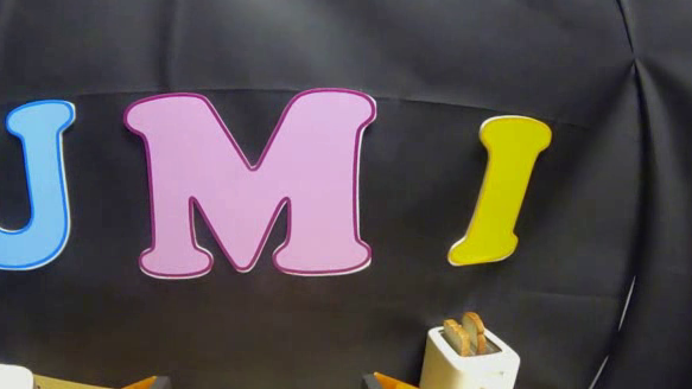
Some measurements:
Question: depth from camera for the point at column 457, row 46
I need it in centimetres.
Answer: 58.2 cm.

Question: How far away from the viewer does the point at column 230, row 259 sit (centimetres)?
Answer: 54.3 cm.

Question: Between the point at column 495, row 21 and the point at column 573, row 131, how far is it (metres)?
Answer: 0.274 m.

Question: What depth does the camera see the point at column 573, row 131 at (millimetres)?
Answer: 653 mm.

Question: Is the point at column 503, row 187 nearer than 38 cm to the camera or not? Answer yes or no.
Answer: No.

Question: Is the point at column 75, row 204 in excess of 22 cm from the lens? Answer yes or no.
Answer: Yes.

